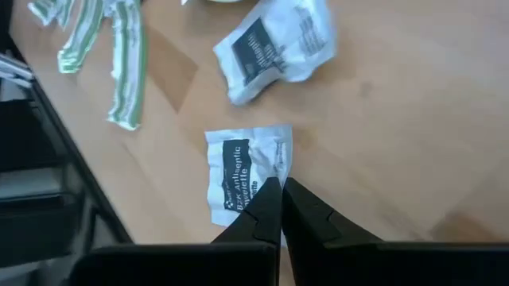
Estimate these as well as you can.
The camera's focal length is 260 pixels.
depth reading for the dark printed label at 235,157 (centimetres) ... 12.4
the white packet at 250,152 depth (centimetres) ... 11.9
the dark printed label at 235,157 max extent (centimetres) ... 3.4
